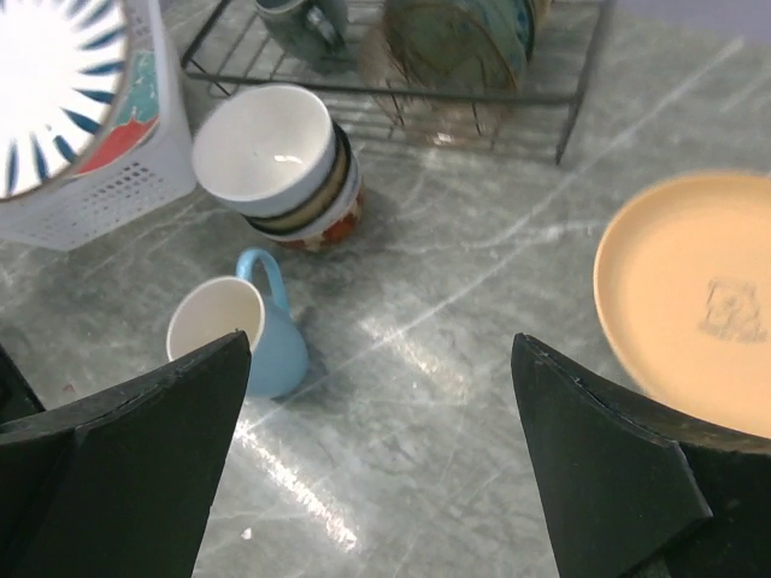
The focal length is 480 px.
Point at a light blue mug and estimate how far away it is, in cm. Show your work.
Location: (223, 306)
Edges: (189, 293), (305, 344)
Size in the image = √((305 - 189)² + (344 - 293)²) = 127 px
Physical size ≈ 10.3 cm
Depth = focal length · physical size / size in the image = 480 · 10.3 / 127 = 38.9 cm
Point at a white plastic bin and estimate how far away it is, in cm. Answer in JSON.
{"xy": [60, 219], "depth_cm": 51.3}
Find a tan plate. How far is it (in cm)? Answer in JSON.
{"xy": [683, 255], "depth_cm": 35.6}
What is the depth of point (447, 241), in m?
0.447
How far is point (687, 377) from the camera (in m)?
0.324
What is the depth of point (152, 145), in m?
0.471
